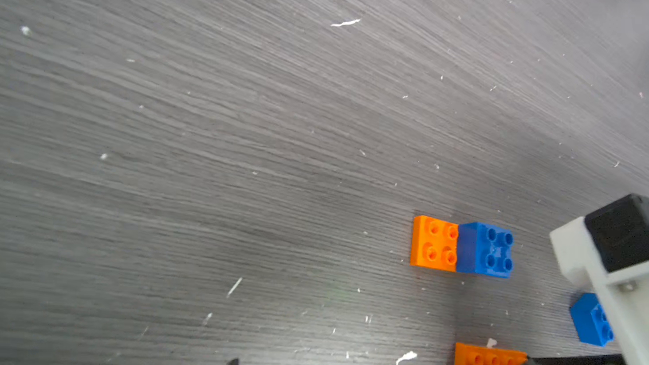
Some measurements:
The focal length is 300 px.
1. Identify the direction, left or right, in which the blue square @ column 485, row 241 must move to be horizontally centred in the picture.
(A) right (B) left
(B) left
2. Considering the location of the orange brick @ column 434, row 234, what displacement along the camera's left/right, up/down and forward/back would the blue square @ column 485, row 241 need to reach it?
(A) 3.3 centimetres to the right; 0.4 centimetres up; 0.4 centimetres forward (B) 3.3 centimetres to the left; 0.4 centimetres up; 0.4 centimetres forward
(B) 3.3 centimetres to the left; 0.4 centimetres up; 0.4 centimetres forward
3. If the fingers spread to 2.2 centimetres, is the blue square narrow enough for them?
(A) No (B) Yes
(A) No
